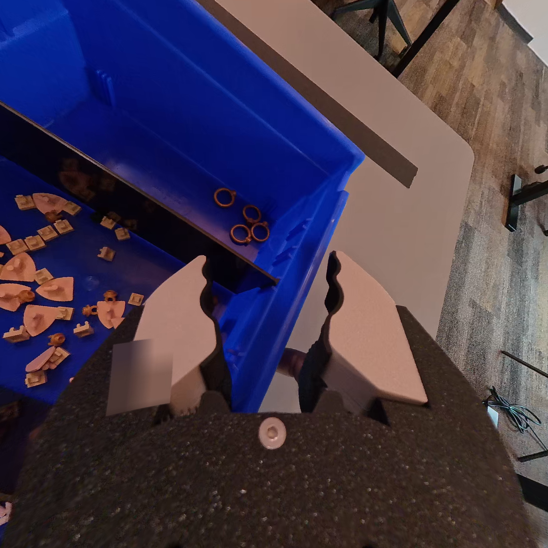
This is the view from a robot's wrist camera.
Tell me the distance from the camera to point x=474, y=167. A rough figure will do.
Its depth is about 1699 millimetres.

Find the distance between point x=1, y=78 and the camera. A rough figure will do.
I'd estimate 133 millimetres.

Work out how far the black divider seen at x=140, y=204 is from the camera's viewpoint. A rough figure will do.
About 125 millimetres.

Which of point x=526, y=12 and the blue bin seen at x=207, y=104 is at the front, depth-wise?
Closer: the blue bin seen at x=207, y=104

